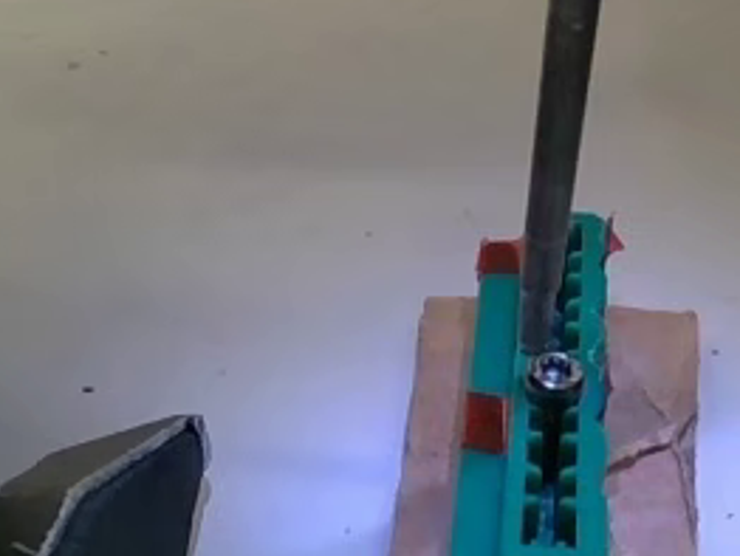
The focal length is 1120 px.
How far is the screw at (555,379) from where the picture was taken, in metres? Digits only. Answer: 0.093
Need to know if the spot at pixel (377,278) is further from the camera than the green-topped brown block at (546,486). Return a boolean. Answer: True
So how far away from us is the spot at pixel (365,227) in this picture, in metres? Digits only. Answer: 0.138
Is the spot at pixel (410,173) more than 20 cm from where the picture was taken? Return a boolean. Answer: False
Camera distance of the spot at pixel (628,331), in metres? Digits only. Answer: 0.119
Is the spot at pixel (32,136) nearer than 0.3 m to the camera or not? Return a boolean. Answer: True
